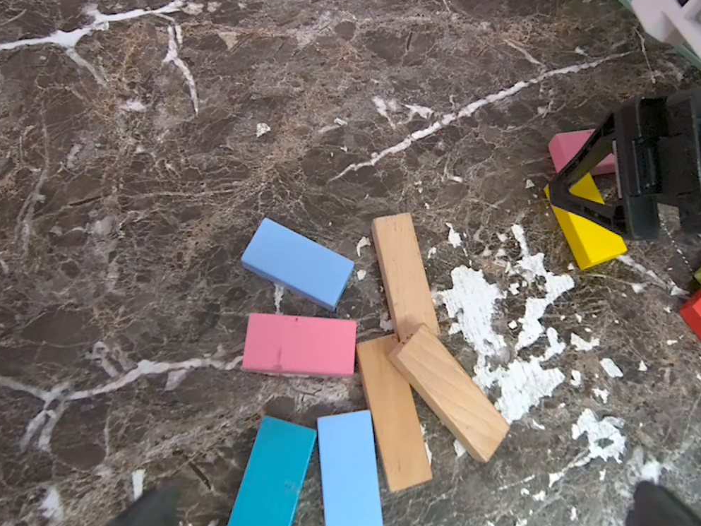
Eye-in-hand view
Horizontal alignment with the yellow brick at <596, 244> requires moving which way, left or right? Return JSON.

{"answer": "right"}

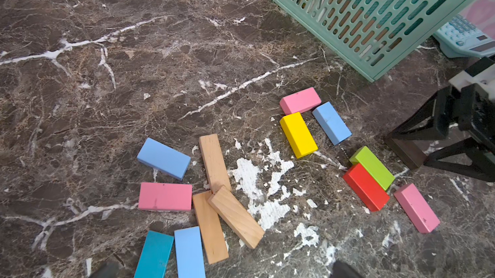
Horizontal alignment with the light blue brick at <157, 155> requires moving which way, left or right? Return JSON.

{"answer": "left"}

